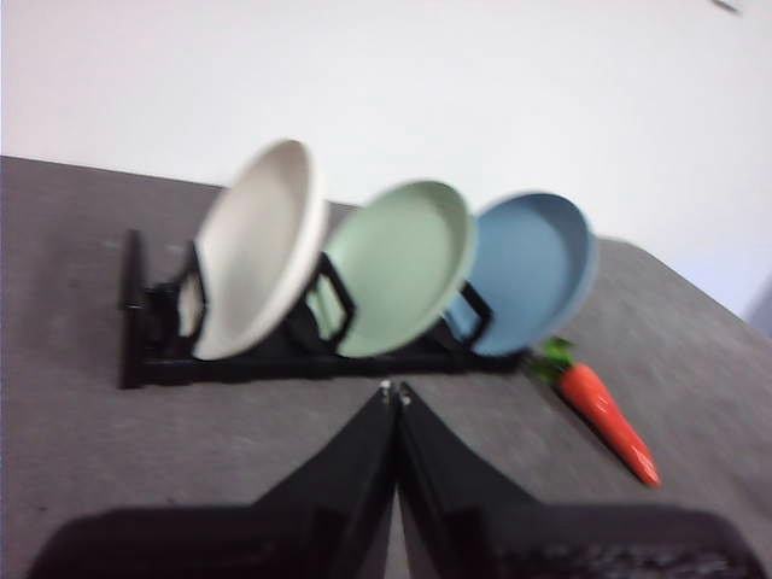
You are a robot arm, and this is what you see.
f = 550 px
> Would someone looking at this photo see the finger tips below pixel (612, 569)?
no
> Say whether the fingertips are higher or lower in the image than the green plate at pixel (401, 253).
lower
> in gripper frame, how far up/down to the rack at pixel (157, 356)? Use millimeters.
down by 130 mm
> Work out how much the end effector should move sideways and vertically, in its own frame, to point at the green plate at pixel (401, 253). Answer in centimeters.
right by 0.6 cm and down by 8.9 cm
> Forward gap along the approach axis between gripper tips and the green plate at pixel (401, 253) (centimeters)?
roughly 42.3 cm
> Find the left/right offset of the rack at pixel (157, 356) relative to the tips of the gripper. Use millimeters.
left by 188 mm
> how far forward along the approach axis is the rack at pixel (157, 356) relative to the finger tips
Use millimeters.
roughly 275 mm
